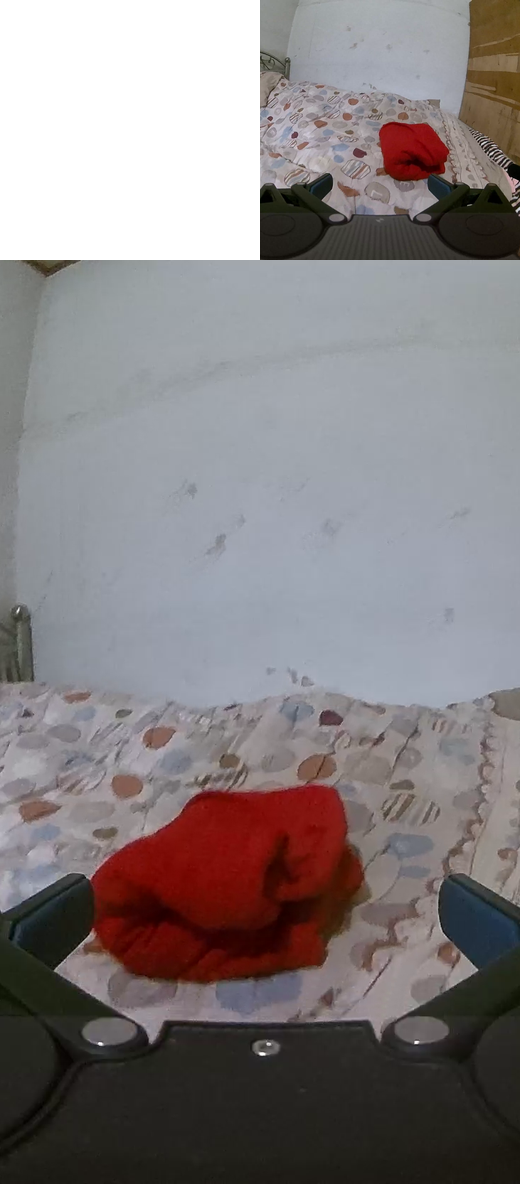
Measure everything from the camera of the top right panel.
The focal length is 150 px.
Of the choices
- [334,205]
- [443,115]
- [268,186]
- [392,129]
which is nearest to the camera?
[268,186]

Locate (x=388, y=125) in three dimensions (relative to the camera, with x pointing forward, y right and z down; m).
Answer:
(0.562, -0.005, -0.017)

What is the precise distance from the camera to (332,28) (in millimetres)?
1412

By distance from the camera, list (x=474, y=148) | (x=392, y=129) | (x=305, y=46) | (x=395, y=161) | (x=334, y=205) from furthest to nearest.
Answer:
(x=305, y=46) → (x=474, y=148) → (x=392, y=129) → (x=395, y=161) → (x=334, y=205)

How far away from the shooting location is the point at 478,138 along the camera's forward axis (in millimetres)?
860

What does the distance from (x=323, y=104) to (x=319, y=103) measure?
2.2cm

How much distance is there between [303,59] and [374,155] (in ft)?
5.941

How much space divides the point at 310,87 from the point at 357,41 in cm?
99.0

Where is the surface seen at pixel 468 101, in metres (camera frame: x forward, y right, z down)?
(1.524, 0.909, -0.331)

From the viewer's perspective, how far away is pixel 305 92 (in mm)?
818

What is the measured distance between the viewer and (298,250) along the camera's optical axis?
0.030 metres

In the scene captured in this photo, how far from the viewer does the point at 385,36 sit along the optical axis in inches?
57.95

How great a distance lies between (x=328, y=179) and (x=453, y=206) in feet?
0.330

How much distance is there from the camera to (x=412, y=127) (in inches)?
20.86

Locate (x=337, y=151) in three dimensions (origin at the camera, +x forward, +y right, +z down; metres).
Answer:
(0.453, -0.168, 0.068)

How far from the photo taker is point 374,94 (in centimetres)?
108.4

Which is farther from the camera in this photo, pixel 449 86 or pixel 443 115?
pixel 449 86

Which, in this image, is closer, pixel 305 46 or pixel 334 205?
pixel 334 205

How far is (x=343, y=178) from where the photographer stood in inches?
14.06

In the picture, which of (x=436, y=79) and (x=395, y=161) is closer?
(x=395, y=161)

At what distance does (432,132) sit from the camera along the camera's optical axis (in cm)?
52.2

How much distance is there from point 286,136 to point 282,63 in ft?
5.197

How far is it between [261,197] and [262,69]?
5.968 ft
